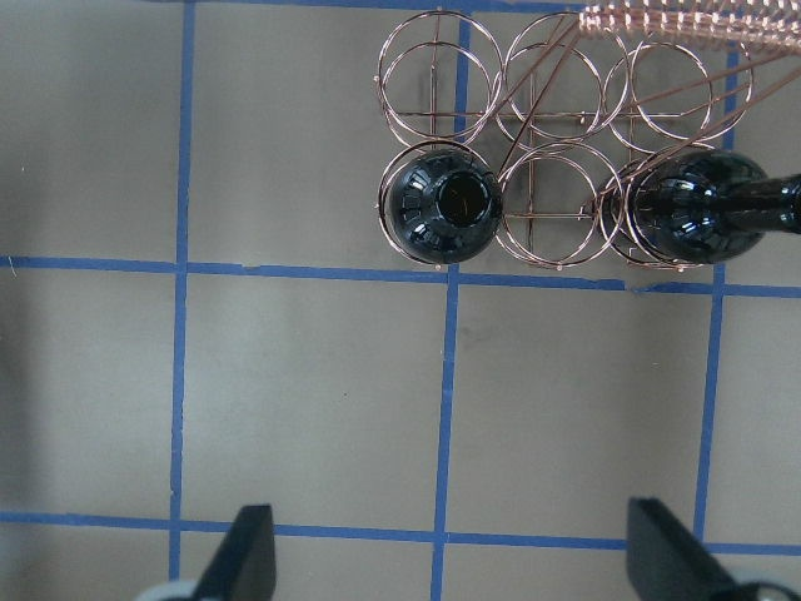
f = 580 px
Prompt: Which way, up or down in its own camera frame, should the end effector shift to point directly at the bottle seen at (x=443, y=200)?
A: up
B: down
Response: A

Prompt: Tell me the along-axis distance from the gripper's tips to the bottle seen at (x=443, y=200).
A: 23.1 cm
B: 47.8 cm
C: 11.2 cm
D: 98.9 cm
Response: C

